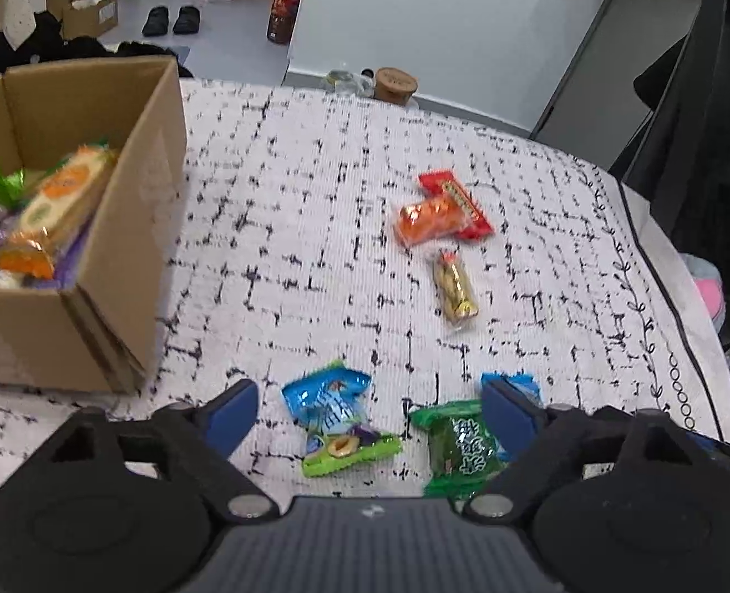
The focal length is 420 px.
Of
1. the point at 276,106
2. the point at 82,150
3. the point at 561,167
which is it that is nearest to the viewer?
the point at 82,150

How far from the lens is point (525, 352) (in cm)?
26.7

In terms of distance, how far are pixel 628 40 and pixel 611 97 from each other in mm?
206

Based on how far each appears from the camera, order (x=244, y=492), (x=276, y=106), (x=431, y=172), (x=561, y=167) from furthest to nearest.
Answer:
(x=561, y=167) > (x=276, y=106) > (x=431, y=172) > (x=244, y=492)

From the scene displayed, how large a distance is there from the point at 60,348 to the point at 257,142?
0.839ft

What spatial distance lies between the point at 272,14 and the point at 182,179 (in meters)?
1.531

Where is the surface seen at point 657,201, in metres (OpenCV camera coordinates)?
(0.308, -0.098, 0.347)

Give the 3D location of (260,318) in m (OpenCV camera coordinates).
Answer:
(-0.062, 0.013, 0.239)

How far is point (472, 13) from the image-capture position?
1.056 metres

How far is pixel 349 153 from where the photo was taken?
0.342 metres

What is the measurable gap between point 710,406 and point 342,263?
32.3 centimetres

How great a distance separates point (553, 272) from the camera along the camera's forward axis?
0.304 m

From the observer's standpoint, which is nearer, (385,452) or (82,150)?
(385,452)

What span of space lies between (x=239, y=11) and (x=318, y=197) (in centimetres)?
202.5

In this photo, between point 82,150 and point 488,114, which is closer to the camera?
point 82,150

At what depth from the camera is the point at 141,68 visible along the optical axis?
225 mm

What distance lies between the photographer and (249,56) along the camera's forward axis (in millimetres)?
1381

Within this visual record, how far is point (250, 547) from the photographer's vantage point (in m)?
0.050

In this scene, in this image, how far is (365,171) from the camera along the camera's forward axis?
332 millimetres

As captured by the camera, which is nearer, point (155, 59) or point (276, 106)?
point (155, 59)

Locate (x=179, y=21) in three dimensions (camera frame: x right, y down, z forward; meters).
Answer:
(-0.818, -1.193, 1.372)

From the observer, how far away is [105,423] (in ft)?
0.264

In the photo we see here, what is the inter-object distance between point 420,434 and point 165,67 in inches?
11.37
